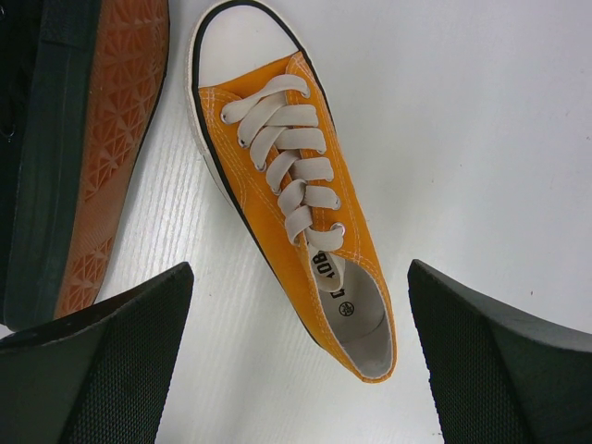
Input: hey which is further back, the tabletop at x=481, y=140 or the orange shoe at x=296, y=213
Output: tabletop
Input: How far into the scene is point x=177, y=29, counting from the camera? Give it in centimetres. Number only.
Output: 23.4
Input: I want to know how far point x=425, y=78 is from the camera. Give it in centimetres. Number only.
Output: 26.6
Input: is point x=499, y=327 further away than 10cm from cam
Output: No
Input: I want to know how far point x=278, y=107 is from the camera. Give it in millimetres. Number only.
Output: 205
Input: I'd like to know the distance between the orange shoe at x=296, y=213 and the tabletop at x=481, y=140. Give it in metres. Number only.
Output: 0.176
